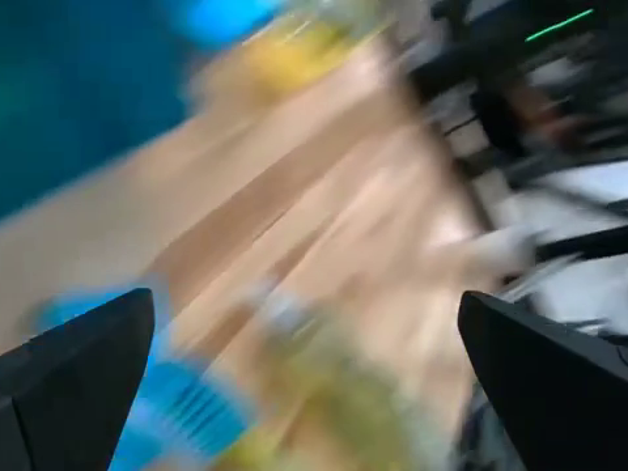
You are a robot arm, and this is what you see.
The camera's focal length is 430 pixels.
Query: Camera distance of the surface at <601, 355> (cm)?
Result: It's roughly 7.5 cm from the lens.
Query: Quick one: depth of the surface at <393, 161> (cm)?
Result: It's roughly 58.9 cm from the lens.
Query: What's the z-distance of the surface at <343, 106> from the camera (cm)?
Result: I'd estimate 52.6 cm.
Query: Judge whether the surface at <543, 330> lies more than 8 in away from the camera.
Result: No
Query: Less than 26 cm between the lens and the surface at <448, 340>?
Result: No
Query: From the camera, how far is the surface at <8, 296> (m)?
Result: 0.216 m or so.
